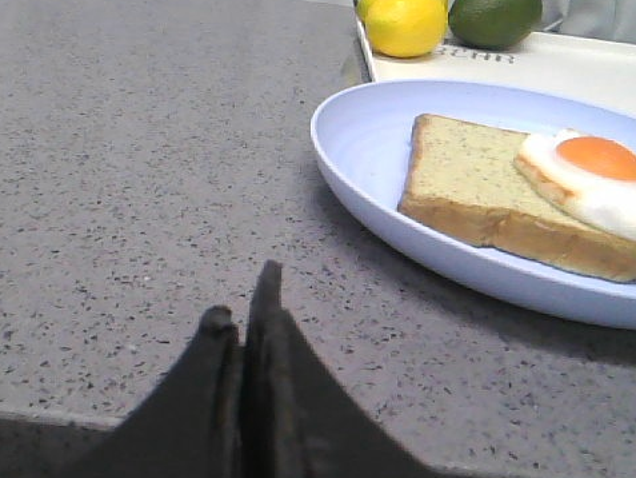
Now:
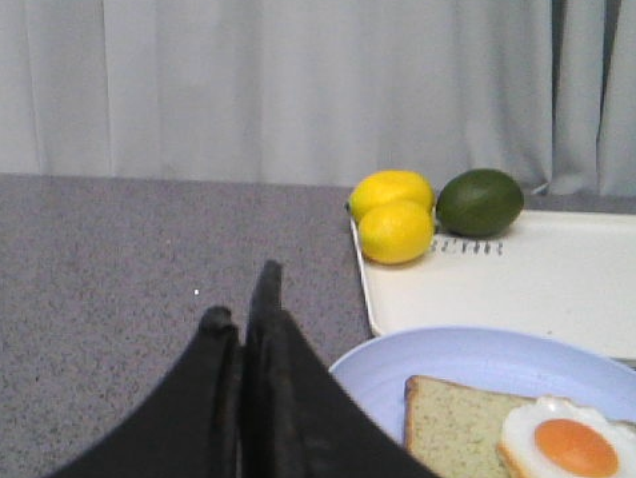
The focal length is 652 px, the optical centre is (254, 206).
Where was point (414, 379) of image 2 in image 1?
[424, 116]
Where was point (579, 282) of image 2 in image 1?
[592, 89]
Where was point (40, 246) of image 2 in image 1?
[17, 9]
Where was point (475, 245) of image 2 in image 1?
[485, 54]
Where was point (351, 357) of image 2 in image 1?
[359, 89]
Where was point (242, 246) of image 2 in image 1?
[238, 32]
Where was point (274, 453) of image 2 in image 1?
on the gripper
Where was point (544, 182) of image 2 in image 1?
[559, 17]
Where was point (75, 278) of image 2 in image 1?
[55, 34]
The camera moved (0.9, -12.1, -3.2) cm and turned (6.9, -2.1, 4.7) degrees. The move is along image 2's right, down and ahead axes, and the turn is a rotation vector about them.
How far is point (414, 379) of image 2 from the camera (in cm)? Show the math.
Same point in image 1: (424, 116)
Lens distortion: small
With the camera's turn undone = (424, 116) rotated by (-6.9, 2.1, -4.7) degrees = (443, 180)
Disparity in y = 180 - 379 = -199 px
Pixels from centre = 180 - 206 = -26 px
Depth = (focal length * move down - pixels from centre * move ahead) / disparity = (652 * (-12.1) - (-26) * (-3.2)) / (-199) = (-7889.2 - 83.2) / (-199) = -7972.4 / (-199) = 40.1 cm
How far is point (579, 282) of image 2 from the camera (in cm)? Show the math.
Same point in image 1: (592, 89)
Lens distortion: small
With the camera's turn undone = (592, 89) rotated by (-6.9, 2.1, -4.7) degrees = (609, 139)
Disparity in y = 139 - 282 = -143 px
Pixels from centre = 139 - 206 = -67 px
Depth = (focal length * move down - pixels from centre * move ahead) / disparity = (652 * (-12.1) - (-67) * (-3.2)) / (-143) = (-7889.2 - 214.4) / (-143) = -8103.6 / (-143) = 56.7 cm
